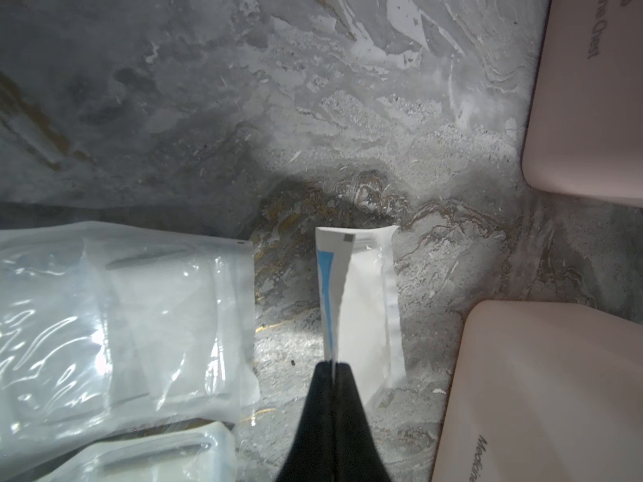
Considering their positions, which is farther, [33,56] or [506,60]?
[506,60]

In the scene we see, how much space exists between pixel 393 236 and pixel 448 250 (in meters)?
0.049

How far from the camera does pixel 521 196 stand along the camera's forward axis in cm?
20.2

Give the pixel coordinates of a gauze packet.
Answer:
(357, 301)

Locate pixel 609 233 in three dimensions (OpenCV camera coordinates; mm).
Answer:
(284, -7, 248)

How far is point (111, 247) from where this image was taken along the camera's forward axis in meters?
0.124

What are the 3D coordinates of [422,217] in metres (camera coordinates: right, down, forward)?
(0.068, -0.015, 0.177)

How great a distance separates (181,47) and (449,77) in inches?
5.98

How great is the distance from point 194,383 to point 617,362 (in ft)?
0.680

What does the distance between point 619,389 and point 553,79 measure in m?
0.178

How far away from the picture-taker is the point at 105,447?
142 mm

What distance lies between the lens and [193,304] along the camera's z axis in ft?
0.453

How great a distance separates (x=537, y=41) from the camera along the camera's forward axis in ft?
0.591

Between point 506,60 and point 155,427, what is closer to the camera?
point 155,427

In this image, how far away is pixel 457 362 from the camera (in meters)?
0.210

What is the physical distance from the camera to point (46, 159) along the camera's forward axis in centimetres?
11.6

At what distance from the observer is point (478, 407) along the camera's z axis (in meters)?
0.179

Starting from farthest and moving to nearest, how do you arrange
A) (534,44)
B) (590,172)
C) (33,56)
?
(534,44), (590,172), (33,56)
